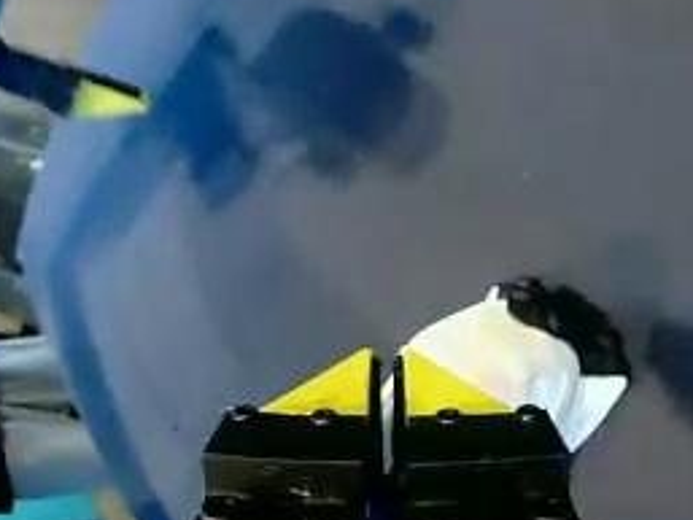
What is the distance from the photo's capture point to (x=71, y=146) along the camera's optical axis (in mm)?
745

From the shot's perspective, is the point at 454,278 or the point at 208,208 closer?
the point at 454,278

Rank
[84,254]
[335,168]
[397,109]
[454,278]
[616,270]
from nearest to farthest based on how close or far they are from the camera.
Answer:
1. [616,270]
2. [454,278]
3. [397,109]
4. [335,168]
5. [84,254]

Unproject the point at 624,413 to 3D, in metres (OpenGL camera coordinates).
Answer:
(0.141, -0.086, -0.266)

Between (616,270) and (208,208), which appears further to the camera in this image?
(208,208)

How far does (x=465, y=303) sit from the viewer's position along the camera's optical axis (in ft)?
1.08

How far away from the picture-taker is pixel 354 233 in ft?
1.27

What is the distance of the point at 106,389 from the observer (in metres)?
0.62

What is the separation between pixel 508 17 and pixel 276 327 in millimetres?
277

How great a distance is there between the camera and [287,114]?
43.7cm

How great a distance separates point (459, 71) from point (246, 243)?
0.731 feet

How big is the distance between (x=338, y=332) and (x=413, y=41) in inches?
8.10

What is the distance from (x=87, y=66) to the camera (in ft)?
2.40

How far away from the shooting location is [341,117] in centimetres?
39.8

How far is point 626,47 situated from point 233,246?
0.34 metres

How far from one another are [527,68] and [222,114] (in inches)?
11.42

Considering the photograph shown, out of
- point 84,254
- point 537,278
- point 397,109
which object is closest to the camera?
point 537,278

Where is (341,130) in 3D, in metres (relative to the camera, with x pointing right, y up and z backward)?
(-0.004, 0.092, -0.398)

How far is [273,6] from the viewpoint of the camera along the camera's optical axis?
0.46 metres

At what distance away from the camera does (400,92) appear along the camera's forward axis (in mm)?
364

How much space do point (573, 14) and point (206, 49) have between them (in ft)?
1.20

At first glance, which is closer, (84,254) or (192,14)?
(192,14)

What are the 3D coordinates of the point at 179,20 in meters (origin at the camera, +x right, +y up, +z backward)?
(-0.189, 0.256, -0.566)
